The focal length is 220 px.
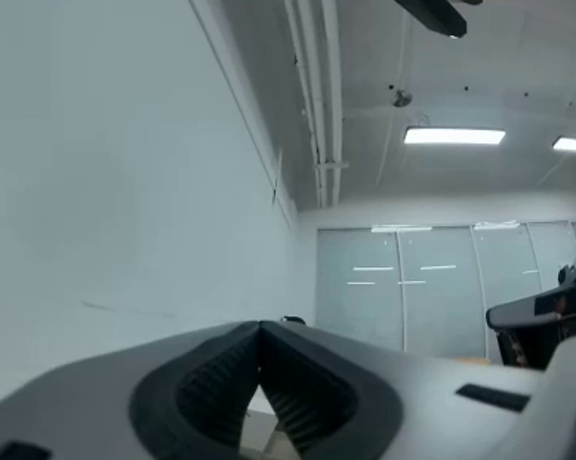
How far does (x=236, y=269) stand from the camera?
102.9 cm

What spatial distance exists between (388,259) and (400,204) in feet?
2.587

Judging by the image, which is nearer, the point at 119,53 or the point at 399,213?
the point at 119,53

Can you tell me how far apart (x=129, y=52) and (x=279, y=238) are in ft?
5.546

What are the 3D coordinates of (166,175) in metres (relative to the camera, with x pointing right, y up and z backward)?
(-0.335, 0.151, -0.551)

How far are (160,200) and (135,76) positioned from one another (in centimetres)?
33.3

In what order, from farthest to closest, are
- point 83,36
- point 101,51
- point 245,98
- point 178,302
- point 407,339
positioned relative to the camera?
point 407,339 > point 245,98 > point 178,302 > point 101,51 > point 83,36

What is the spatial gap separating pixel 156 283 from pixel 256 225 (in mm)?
859

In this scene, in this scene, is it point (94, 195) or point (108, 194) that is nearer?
point (94, 195)

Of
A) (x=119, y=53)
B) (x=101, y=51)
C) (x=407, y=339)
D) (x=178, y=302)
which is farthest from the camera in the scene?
(x=407, y=339)

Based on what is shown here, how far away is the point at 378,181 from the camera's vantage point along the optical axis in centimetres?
304.8

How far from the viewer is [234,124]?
1015mm

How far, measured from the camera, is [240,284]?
108.4 centimetres

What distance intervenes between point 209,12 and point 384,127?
8.498 feet

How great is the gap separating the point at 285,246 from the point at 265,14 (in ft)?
7.080

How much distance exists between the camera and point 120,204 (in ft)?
1.317

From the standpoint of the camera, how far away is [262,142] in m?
1.502

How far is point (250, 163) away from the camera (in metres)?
1.252

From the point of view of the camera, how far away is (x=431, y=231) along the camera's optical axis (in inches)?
107.15

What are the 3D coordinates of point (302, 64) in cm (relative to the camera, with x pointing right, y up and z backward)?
(13.1, 112.5, -130.4)

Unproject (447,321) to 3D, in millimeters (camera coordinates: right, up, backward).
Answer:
(1883, -1080, -2310)

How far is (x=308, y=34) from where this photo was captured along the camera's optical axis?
110.6 centimetres
